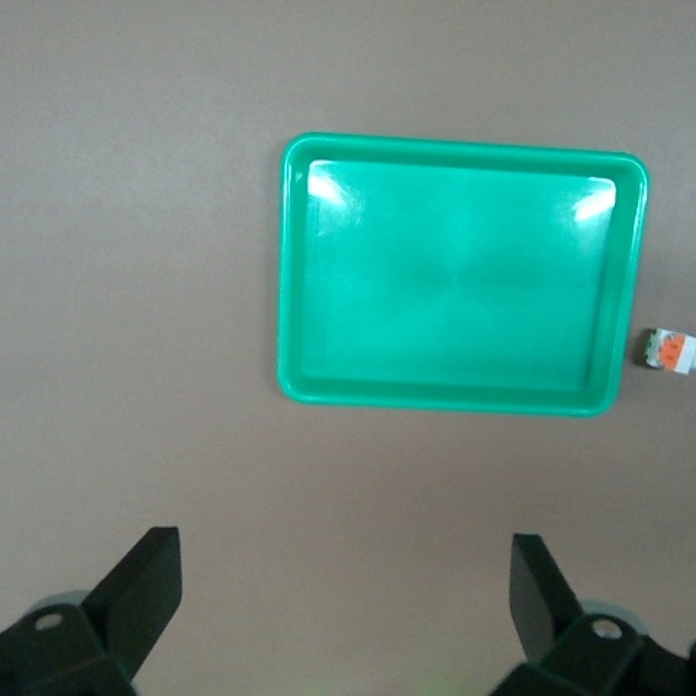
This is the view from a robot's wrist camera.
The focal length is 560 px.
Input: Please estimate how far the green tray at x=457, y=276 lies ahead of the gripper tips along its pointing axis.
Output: around 400 millimeters
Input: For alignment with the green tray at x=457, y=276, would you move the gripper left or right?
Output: right
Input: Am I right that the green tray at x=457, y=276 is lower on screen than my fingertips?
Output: no
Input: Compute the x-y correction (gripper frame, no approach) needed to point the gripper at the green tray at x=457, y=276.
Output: right by 84 millimeters; up by 104 millimeters
